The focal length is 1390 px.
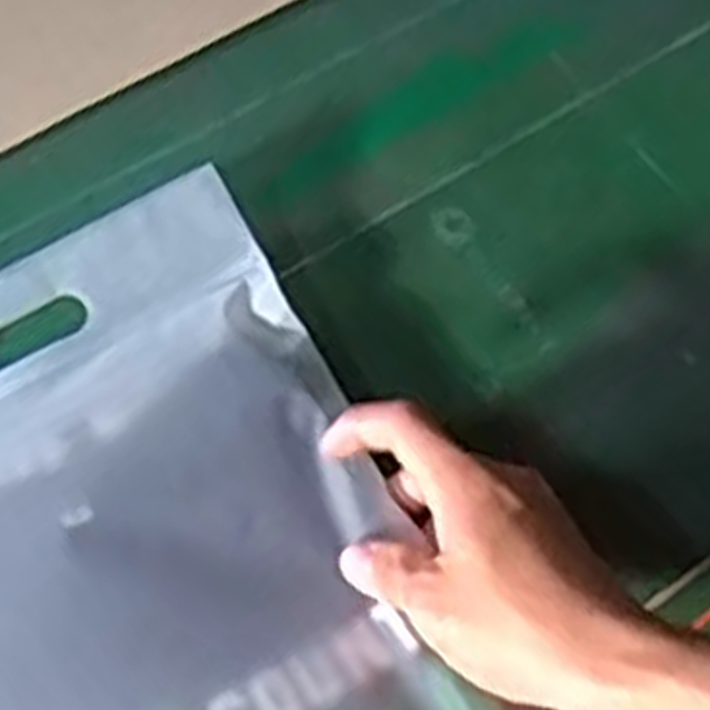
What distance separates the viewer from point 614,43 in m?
0.734

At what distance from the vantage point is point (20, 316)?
2.066 feet

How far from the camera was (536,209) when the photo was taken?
0.681 meters

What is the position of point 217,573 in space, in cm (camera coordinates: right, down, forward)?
(-5.6, 8.7, 57.4)

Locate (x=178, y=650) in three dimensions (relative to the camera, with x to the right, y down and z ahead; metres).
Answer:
(-0.070, 0.115, 0.560)

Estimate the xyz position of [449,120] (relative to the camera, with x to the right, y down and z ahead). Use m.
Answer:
(0.048, -0.119, 0.704)

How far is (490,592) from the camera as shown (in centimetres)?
50.6

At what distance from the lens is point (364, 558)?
1.870 feet

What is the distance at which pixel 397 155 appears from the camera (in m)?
0.694

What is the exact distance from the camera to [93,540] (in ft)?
1.885

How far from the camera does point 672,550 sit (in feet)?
2.006

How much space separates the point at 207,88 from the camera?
0.713 m
